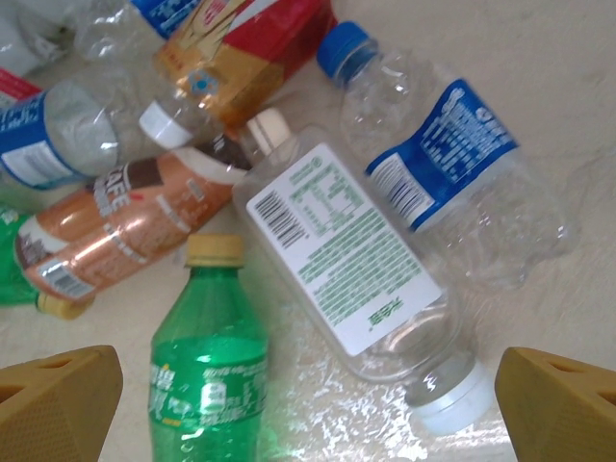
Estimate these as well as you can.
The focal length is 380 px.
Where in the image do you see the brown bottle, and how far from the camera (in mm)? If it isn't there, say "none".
(107, 237), 199 mm
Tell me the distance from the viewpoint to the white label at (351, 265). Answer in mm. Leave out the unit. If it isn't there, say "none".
180
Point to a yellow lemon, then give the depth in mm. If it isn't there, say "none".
none
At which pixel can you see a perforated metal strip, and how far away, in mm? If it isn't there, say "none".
none
